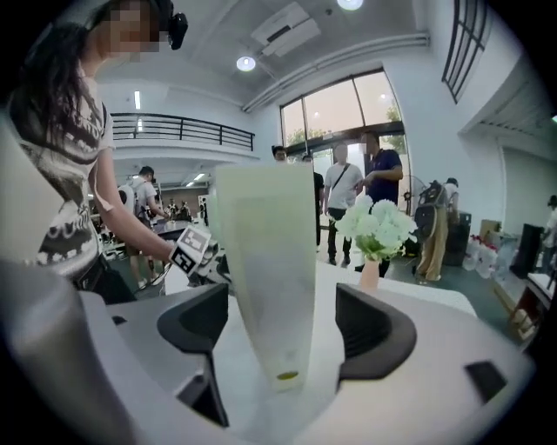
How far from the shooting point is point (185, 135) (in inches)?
116.07

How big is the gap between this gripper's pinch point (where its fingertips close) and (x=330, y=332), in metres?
0.27

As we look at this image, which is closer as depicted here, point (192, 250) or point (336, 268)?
point (192, 250)

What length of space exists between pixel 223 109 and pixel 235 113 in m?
0.50

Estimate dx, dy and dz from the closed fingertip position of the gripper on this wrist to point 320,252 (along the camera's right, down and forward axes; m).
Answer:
(0.772, 0.557, 2.163)

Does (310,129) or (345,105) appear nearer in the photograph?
(345,105)

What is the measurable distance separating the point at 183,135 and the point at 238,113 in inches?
93.18

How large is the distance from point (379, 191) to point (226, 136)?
15.251ft

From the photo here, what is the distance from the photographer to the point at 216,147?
3.40 meters

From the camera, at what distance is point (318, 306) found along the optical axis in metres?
0.32

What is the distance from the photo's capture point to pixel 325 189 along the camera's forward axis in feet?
6.06

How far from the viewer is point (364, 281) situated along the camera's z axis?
31.4 cm

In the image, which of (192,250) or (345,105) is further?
(345,105)

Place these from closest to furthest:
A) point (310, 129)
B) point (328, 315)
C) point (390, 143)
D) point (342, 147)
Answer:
point (328, 315), point (342, 147), point (390, 143), point (310, 129)

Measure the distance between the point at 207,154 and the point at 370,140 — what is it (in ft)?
12.82

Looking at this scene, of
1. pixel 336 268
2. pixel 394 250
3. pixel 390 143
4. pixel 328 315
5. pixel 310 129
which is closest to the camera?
pixel 394 250

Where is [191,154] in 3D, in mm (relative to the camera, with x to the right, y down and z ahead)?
(-2392, -1773, 2979)

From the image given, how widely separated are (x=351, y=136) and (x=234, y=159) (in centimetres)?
349.1

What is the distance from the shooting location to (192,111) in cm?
295.1

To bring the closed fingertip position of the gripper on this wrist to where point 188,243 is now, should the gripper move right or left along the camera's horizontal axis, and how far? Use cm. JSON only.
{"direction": "left", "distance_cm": 18.1}

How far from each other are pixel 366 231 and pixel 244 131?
537.1cm

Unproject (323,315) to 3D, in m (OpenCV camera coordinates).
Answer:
(0.116, 0.250, 0.284)

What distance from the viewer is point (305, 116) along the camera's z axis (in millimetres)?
3369

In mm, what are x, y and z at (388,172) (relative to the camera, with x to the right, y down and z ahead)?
(970, -410, 917)

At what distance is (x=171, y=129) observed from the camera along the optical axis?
2610 mm

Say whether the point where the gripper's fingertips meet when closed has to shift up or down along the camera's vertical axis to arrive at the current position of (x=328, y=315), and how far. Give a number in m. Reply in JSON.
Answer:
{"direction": "down", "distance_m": 0.197}

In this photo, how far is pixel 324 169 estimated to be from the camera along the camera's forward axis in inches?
133.65
